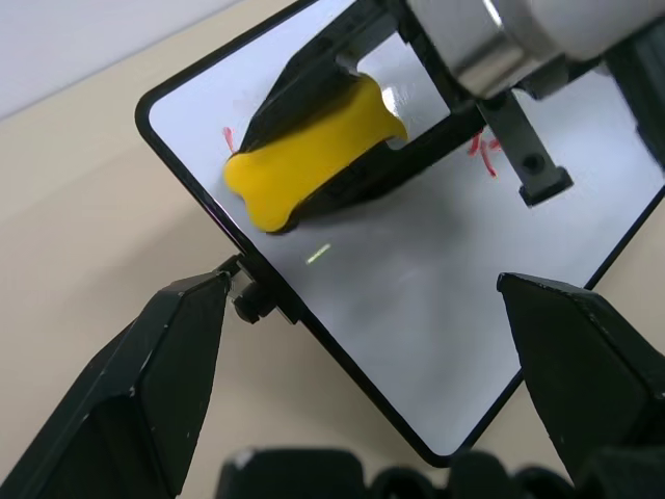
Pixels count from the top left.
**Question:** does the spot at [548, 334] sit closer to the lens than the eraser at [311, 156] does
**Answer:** yes

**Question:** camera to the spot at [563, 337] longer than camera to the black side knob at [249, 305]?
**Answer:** no

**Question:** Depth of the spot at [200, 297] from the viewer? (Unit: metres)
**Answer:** Somewhere near 0.083 m.

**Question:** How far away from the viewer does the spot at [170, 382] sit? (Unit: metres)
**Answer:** The camera is 0.069 m from the spot at [170, 382].

